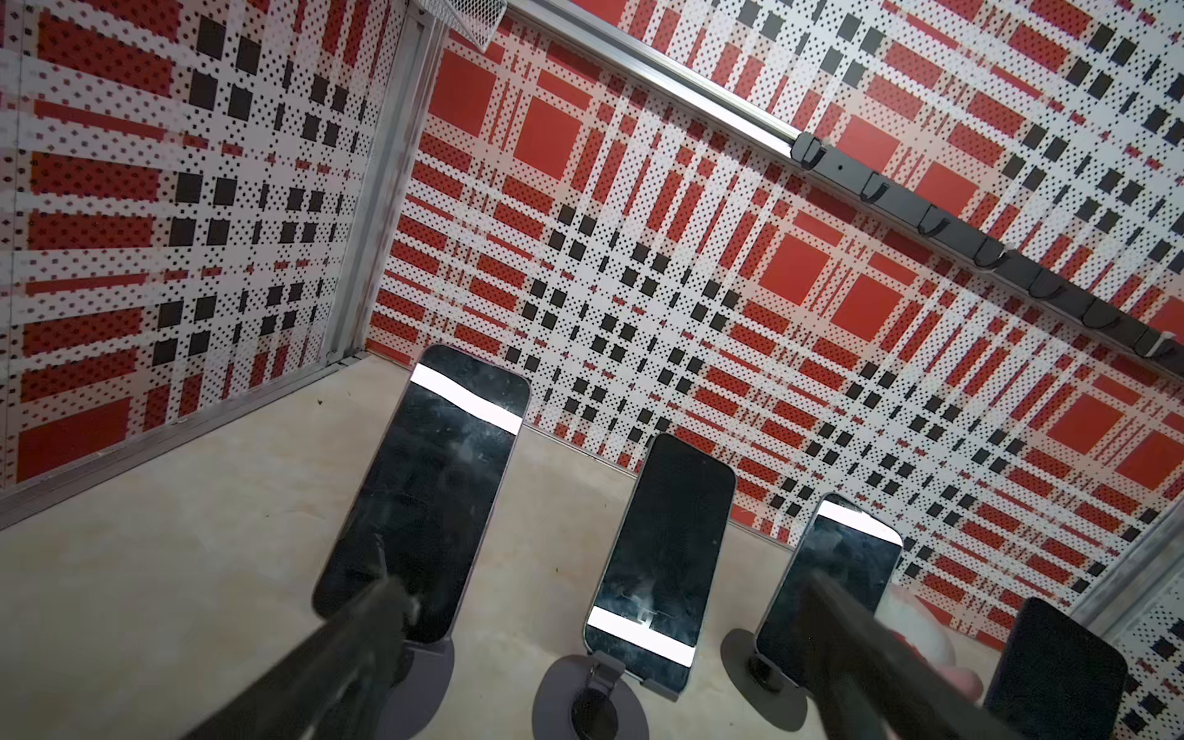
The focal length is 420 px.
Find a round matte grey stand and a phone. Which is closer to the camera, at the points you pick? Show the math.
Round matte grey stand: at (779, 700), depth ≈ 37.0 cm
Phone: at (417, 520), depth ≈ 23.3 cm
Depths: 23.3 < 37.0
Closer: phone
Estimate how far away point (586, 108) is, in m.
0.519
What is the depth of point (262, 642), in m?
0.240
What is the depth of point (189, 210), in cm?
33.0
